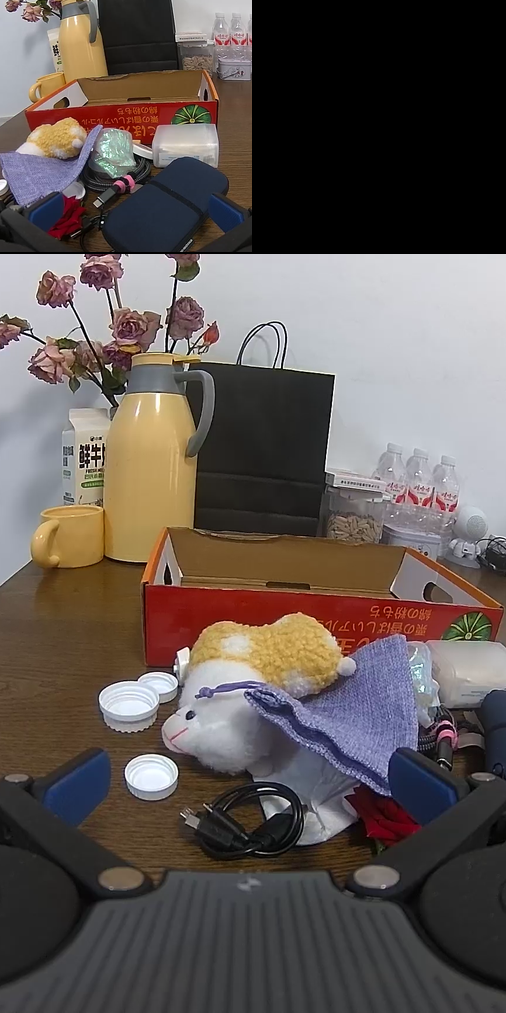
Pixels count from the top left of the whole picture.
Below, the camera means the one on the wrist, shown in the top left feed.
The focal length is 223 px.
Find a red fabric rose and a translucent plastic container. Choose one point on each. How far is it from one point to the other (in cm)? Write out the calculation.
Red fabric rose: at (69, 217), depth ≈ 21.1 cm
Translucent plastic container: at (186, 144), depth ≈ 26.9 cm
Difference in the image plane ≈ 14.9 cm
Depth difference = 26.9 − 21.1 = 5.8 cm
Straight-line distance = √(difference in the image plane² + depth difference²) = √(14.9² + 5.8²) = 16.0 cm
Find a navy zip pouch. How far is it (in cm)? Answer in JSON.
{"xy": [163, 207], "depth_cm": 19.3}
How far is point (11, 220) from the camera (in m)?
0.072
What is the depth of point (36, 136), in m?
0.300
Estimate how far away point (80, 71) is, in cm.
62.4
